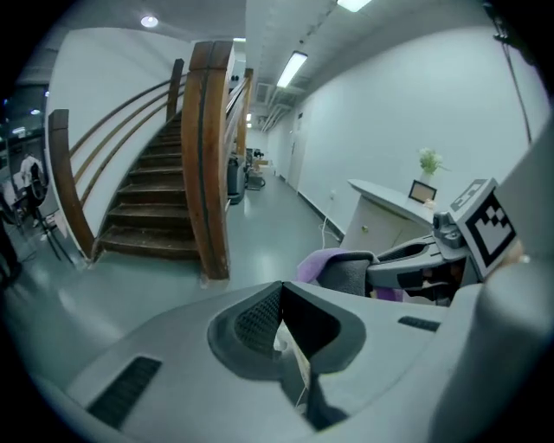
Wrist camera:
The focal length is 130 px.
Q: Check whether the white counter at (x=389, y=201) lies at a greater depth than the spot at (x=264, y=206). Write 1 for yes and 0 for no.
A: 0
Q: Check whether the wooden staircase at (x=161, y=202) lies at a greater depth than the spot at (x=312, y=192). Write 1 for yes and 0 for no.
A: 0
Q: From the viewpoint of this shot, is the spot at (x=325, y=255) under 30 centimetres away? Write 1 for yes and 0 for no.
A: 1
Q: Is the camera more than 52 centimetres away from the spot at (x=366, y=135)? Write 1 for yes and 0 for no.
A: 1
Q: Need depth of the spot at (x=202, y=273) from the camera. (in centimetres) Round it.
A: The spot at (x=202, y=273) sits 78 centimetres from the camera.
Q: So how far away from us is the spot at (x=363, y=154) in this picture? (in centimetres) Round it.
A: Measured from the camera, the spot at (x=363, y=154) is 111 centimetres away.
